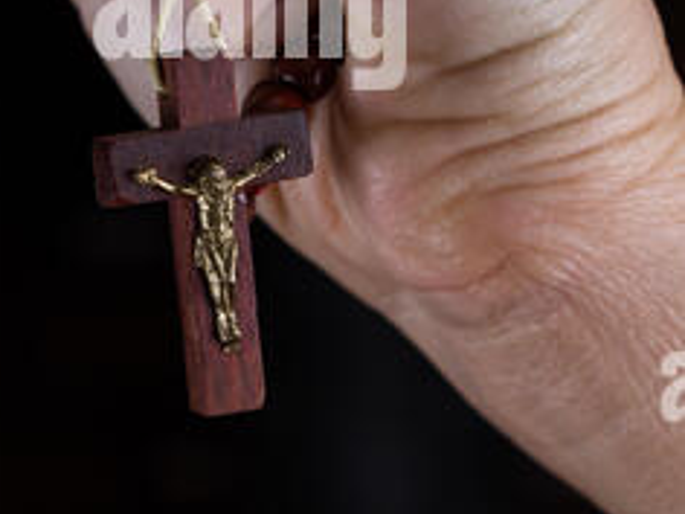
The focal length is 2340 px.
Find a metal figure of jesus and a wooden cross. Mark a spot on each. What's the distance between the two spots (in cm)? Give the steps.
Metal figure of jesus: pixel (216, 227), depth ≈ 29.8 cm
Wooden cross: pixel (175, 161), depth ≈ 29.5 cm
Offset in the image plane ≈ 1.0 cm
Depth offset = 29.8 − 29.5 = 0.3 cm
Distance = √(offset in the image plane² + depth offset²) = √(1.0² + 0.3²) = 1.0 cm
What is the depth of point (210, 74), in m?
0.298
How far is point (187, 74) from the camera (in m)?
0.297
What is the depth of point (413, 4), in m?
0.310
